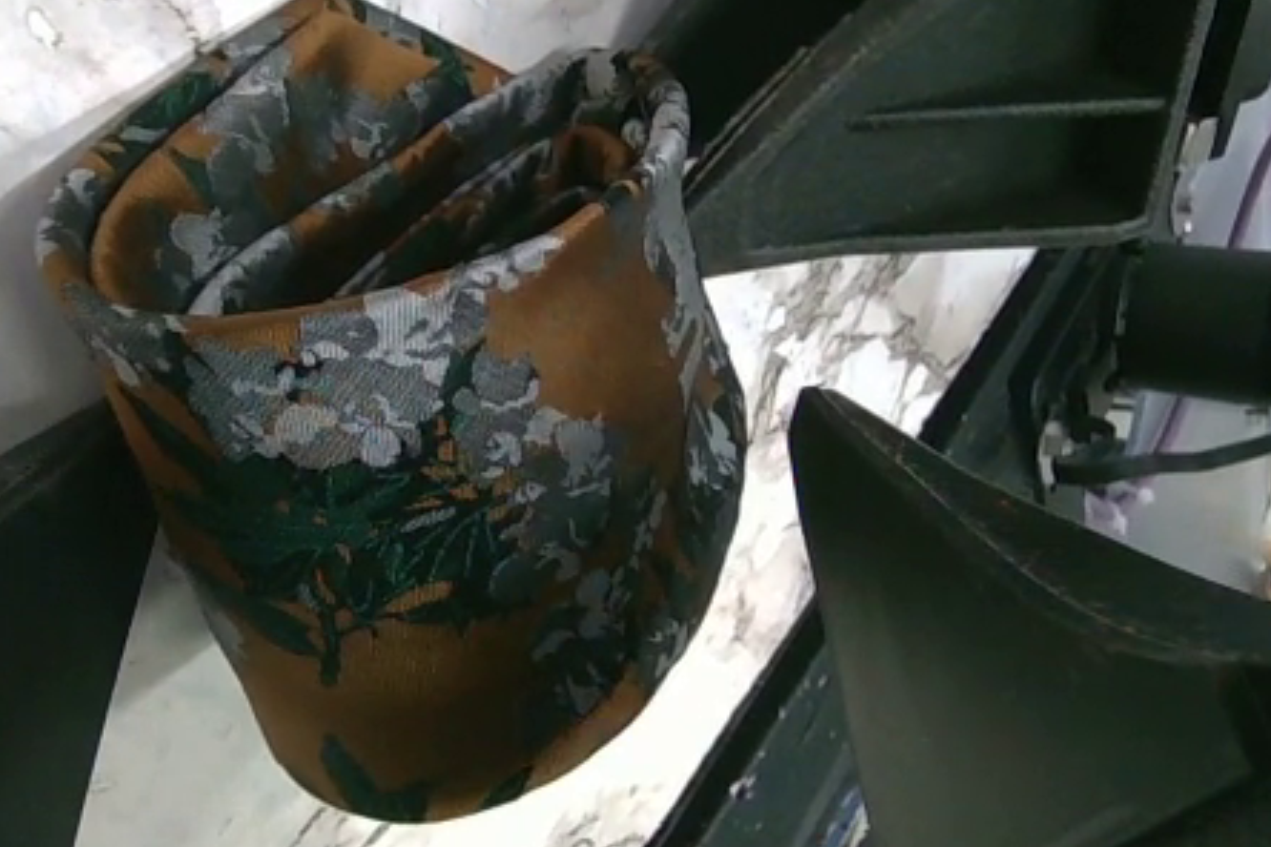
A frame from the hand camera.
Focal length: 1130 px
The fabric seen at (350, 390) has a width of 6.9 cm.
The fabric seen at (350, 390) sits 11.4 cm from the camera.
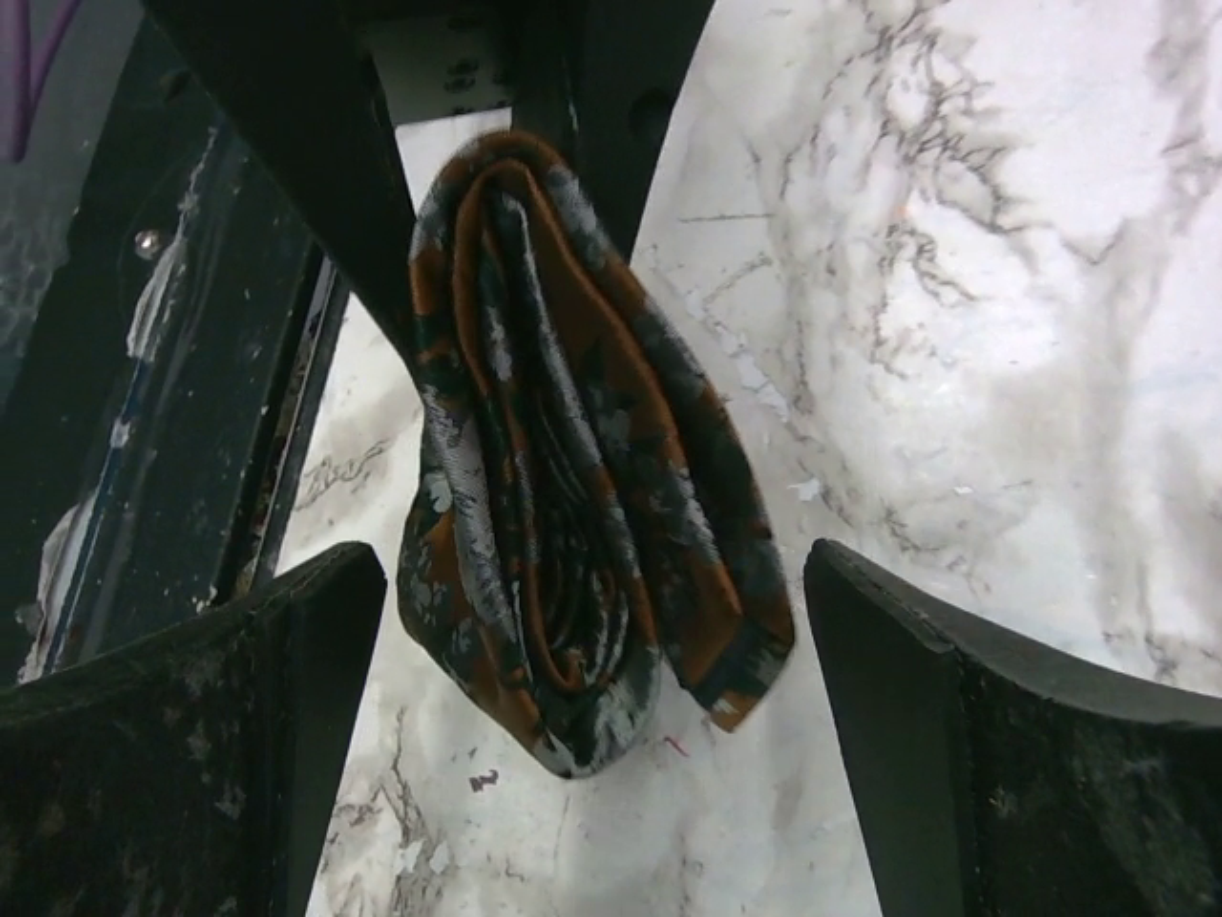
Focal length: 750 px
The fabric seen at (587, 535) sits 14.8 cm from the camera.
